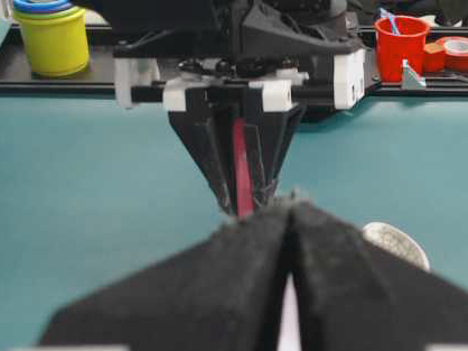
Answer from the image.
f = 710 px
Determine the physical width of the yellow tub. Round it. I'd say 3 inches.
What's the straight distance from the red cup at pixel [402, 46] over to the yellow tub at pixel [53, 35]? Round it. Approximately 16 inches.
What's the camera depth reading for the yellow tub? Round it. It's 31 inches away.
